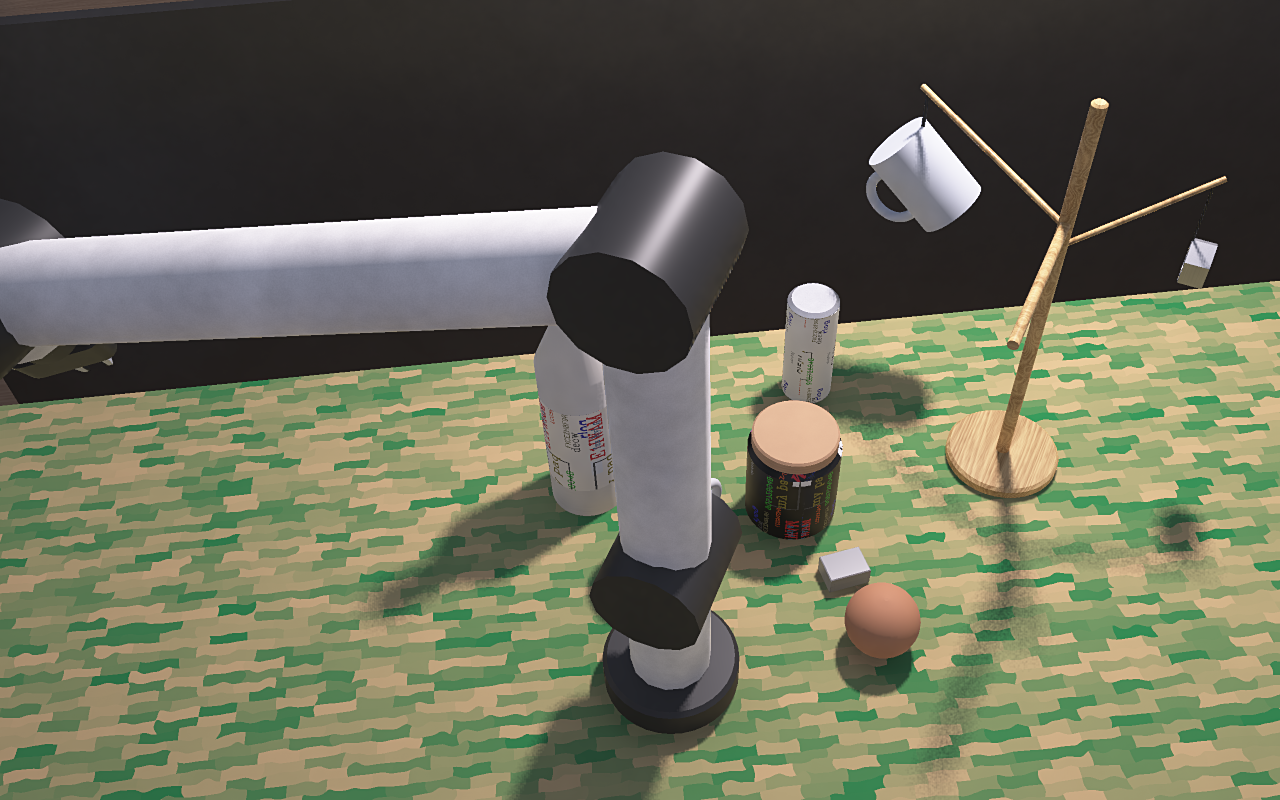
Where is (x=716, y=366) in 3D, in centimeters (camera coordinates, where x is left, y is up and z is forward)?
(-8.6, 3.8, 133.4)

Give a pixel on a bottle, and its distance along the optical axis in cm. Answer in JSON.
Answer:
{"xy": [574, 425], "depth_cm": 109.9}

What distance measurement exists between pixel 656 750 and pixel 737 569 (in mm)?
202

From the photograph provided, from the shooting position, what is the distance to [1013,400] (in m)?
1.16

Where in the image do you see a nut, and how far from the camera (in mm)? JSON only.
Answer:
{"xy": [1197, 263], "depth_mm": 1019}

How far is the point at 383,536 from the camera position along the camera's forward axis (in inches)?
46.89

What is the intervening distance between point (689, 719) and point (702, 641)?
75mm

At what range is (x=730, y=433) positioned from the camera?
4.153 feet

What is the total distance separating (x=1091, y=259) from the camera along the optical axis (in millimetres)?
1811

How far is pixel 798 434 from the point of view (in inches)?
43.68

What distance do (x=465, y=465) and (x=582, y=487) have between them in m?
0.15

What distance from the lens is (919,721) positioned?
3.387ft

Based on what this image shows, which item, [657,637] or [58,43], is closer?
[657,637]

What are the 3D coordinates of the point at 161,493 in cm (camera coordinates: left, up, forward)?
(49.8, -9.7, 124.0)

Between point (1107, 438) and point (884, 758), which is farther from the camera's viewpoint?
point (1107, 438)

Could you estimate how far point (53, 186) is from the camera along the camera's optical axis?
153.5 cm

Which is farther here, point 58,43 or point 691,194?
point 58,43

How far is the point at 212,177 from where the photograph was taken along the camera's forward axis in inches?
61.00

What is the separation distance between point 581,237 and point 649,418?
0.14 metres
